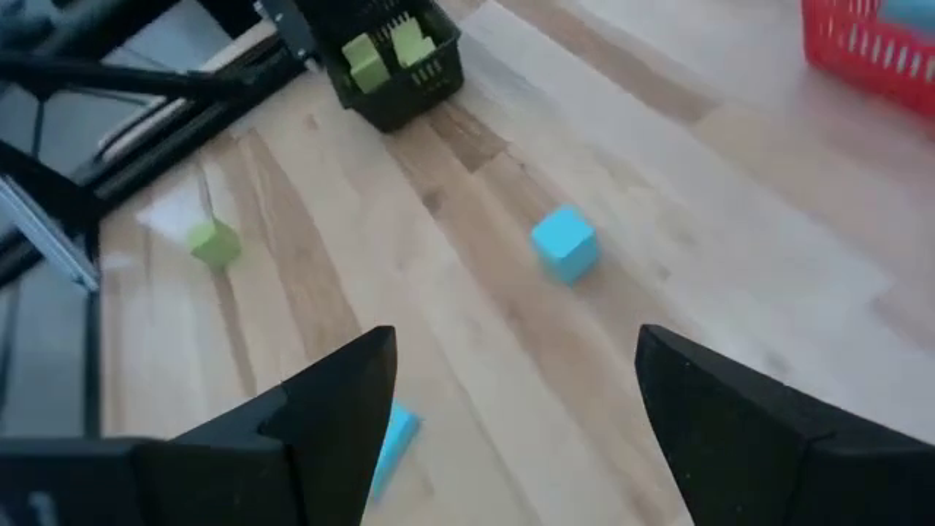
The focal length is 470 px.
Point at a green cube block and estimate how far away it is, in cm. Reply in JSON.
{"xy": [212, 235], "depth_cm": 40.6}
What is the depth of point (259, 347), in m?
0.364
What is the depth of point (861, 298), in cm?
23.7
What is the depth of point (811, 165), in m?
0.278
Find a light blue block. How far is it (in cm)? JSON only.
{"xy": [563, 234], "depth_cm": 28.1}
